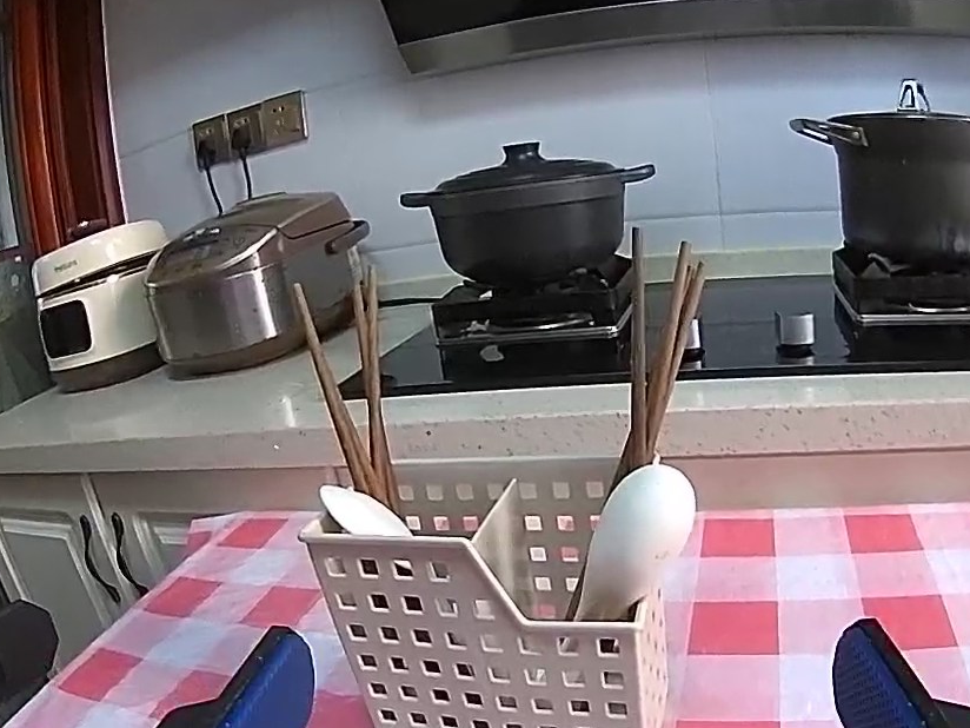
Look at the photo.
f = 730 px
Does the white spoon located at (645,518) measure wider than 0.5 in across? yep
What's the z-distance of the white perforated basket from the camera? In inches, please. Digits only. 12.2
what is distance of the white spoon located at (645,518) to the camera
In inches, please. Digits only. 11.1
